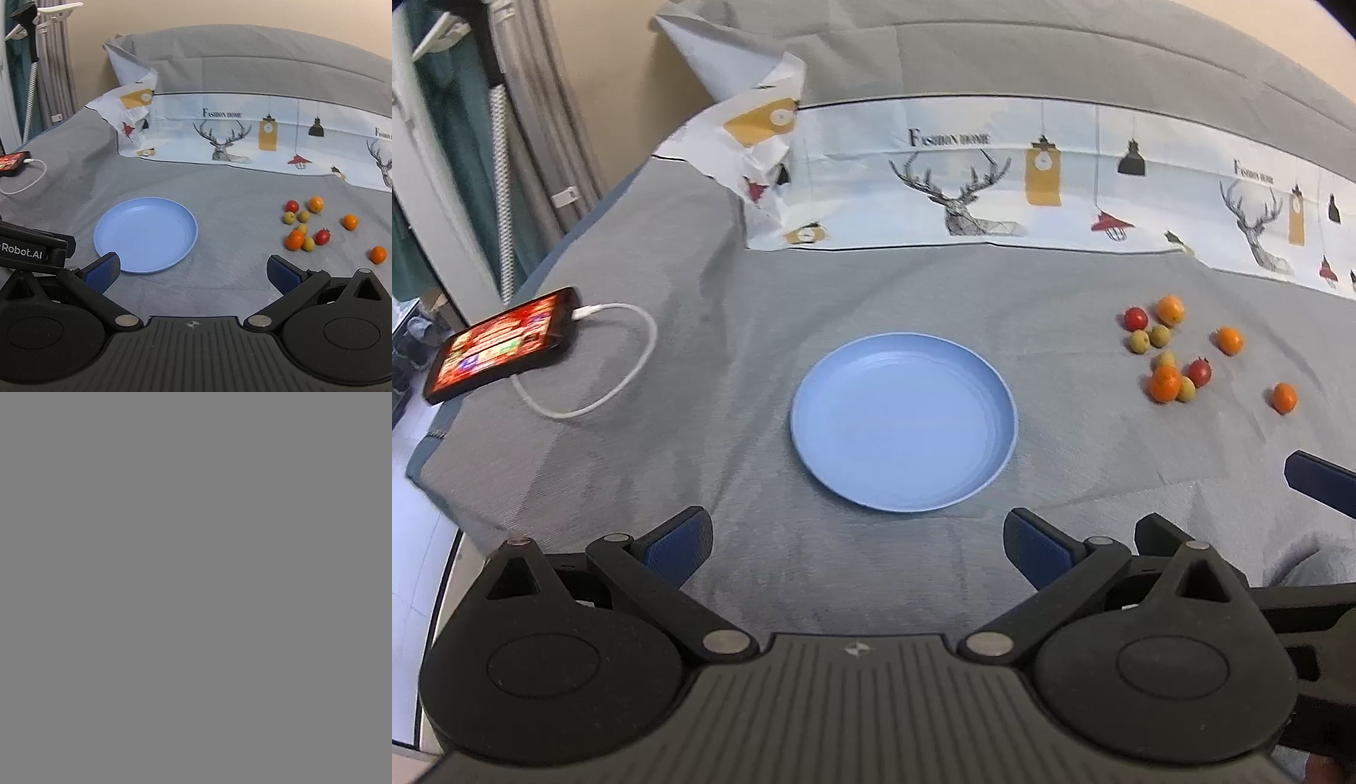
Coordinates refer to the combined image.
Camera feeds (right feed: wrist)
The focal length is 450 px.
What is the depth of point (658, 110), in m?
0.73
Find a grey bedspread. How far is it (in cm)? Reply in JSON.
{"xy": [753, 290], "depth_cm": 53.5}
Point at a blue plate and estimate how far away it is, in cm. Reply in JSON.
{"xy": [905, 422], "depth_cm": 40.3}
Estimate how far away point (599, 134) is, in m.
0.76
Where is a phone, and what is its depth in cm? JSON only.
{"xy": [500, 347], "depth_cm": 26.1}
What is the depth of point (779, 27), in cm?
49.1
